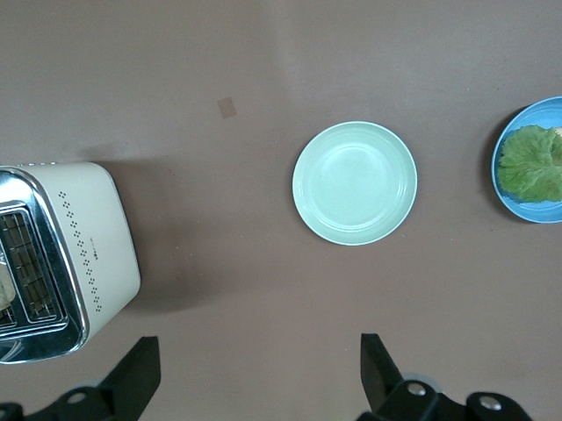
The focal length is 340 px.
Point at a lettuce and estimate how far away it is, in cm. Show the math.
Pixel: (529, 170)
Edges: (529, 125), (529, 201)
Size in the image = 201 - 125 = 76 px
Real size ≈ 11.7 cm
Depth = focal length × real size / size in the image = 340 × 11.7 / 76 = 52.3 cm
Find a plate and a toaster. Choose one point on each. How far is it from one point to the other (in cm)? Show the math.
Plate: at (356, 175), depth ≈ 55.6 cm
Toaster: at (68, 267), depth ≈ 41.4 cm
Offset in the image plane ≈ 40.3 cm
Depth offset = 55.6 - 41.4 = 14.2 cm
Straight-line distance = √(offset in the image plane² + depth offset²) = √(40.3² + 14.2²) = 42.7 cm
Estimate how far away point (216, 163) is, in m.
0.563
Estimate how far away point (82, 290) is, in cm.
42.9
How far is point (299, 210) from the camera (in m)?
0.552
